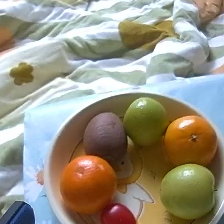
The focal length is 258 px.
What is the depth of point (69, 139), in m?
0.291
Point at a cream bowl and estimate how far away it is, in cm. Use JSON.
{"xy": [222, 143], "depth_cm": 27.6}
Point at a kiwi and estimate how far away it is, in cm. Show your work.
Position in the image: (105, 133)
Edge pixels: (85, 127), (127, 145)
Size in the image = sqrt((127 - 85)^2 + (145 - 127)^2) = 46 px
Actual size ≈ 5.1 cm
Distance from the camera = focal length * actual size / size in the image = 258 * 5.1 / 46 = 28.6 cm
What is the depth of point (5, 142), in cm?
49.1
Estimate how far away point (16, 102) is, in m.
0.600
